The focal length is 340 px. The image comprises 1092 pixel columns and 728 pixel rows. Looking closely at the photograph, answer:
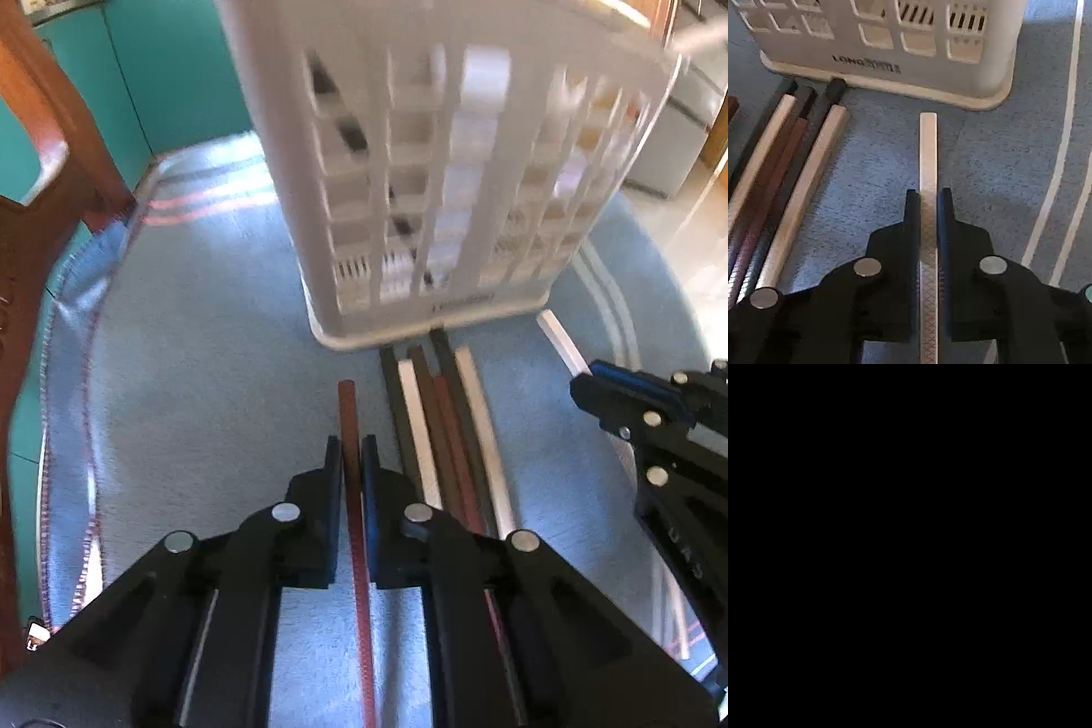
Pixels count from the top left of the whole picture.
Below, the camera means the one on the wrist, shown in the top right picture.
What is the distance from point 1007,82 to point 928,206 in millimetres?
66

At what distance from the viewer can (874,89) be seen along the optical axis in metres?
0.152

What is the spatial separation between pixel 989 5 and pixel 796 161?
10.0 centimetres

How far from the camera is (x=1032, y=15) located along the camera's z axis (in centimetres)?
15.5

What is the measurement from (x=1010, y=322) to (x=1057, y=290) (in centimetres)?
1.8

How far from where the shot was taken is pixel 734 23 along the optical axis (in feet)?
0.560

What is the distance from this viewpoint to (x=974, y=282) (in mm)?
81

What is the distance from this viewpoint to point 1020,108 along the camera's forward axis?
142mm

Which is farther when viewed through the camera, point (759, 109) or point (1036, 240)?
point (759, 109)

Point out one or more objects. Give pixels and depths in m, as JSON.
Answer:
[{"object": "white chopstick", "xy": [927, 153], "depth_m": 0.136}]

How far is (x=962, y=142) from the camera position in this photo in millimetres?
141

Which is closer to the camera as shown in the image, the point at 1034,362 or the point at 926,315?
the point at 1034,362

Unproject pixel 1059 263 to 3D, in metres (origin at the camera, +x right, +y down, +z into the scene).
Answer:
(0.056, 0.033, 0.120)

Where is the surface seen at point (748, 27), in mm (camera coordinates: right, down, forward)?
(-77, -67, 133)

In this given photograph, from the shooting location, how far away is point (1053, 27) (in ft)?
0.493

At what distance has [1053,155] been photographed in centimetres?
13.3

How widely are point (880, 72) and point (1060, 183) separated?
90 millimetres

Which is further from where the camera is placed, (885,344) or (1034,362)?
(885,344)
